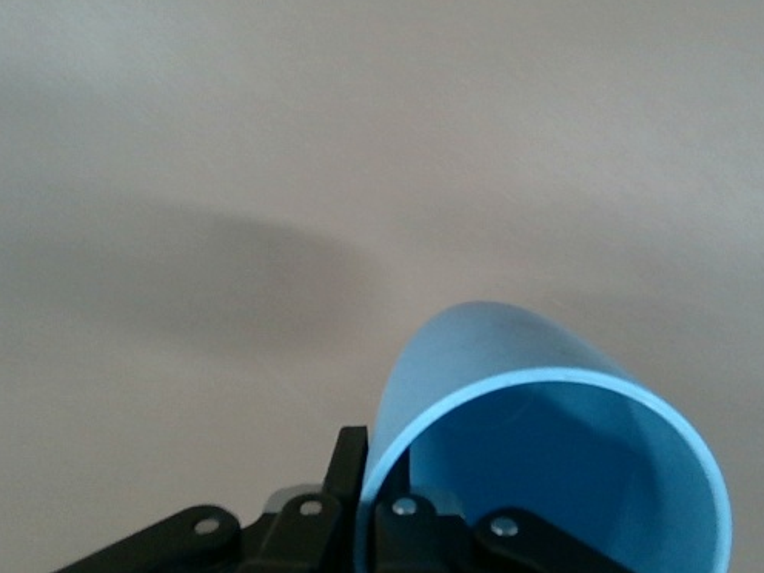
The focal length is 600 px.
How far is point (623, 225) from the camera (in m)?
0.329
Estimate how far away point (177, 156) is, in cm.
30.6
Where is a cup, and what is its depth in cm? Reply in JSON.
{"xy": [542, 470], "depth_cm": 19.8}
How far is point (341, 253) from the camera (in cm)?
32.2
